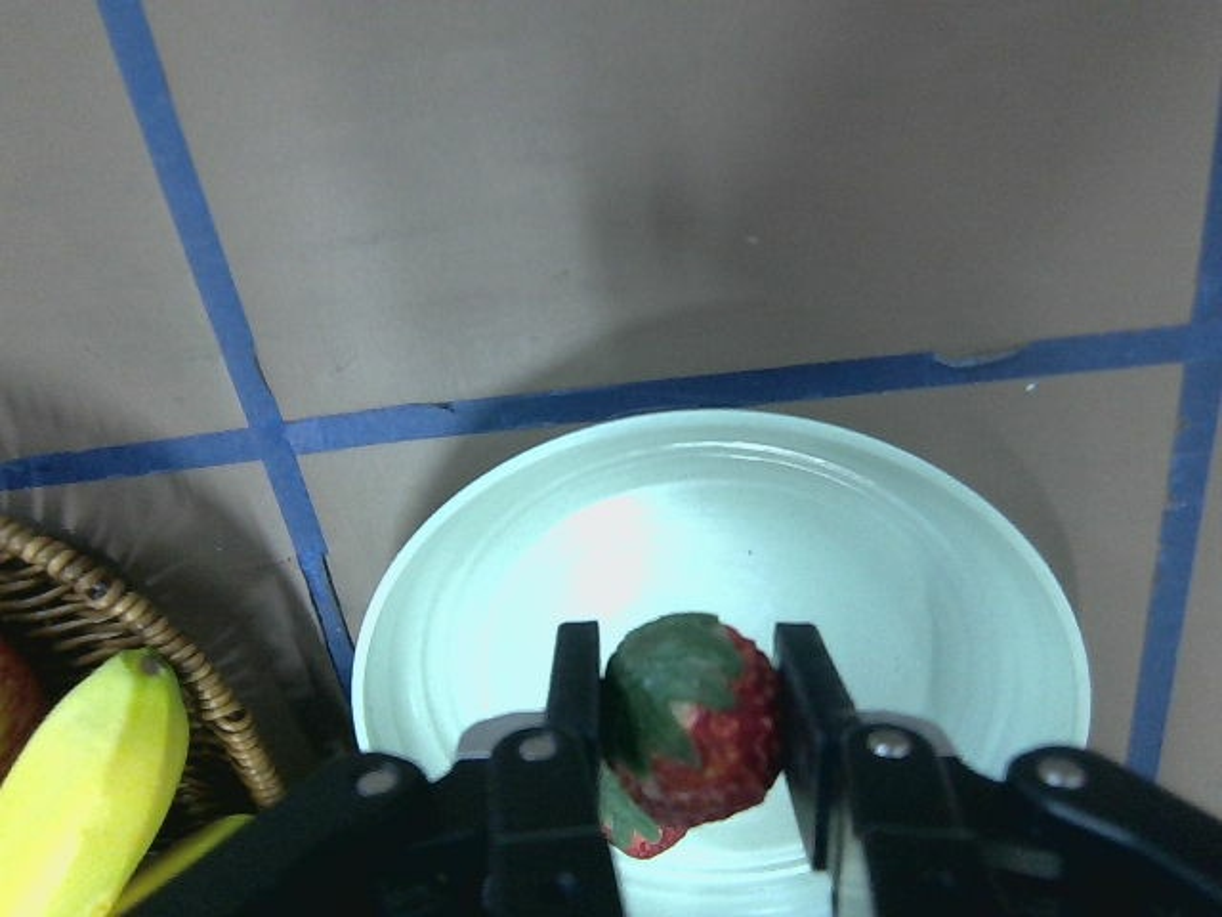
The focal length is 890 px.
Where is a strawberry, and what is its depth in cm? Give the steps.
Location: (686, 728)
Edge pixels: (685, 616), (694, 824)
Size in the image = √((694 - 685)² + (824 - 616)²) = 208 px
Physical size ≈ 3.1 cm
Depth = focal length × physical size / size in the image = 890 × 3.1 / 208 = 13.3 cm
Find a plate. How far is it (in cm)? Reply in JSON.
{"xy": [919, 614], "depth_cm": 24.2}
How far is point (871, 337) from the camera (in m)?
0.217
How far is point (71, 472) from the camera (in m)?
0.250
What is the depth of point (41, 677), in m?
0.261
